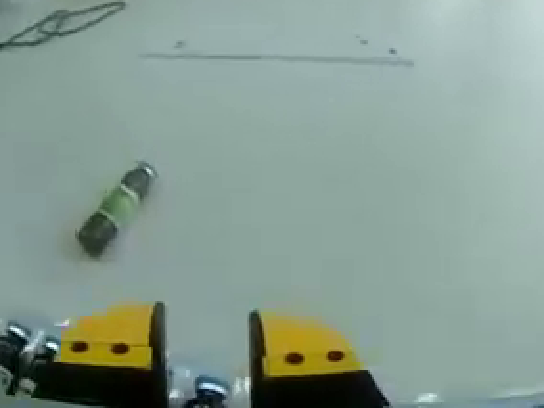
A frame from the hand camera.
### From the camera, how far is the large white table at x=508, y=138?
0.279m.

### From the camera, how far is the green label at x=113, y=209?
0.224m.

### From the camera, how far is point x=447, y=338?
0.179m.

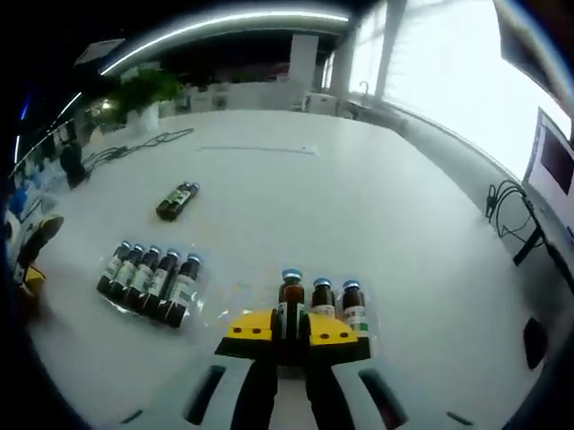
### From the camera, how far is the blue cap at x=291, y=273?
0.125m.

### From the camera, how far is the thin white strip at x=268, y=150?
0.400m.

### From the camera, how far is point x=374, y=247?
0.206m.

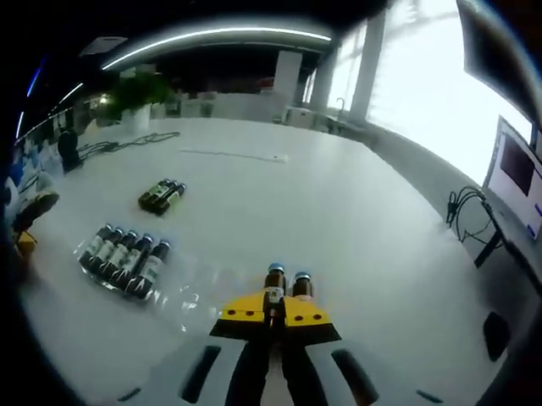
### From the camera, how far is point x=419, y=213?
0.340m.

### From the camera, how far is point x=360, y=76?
1.711m.

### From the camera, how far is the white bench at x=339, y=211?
0.285m.

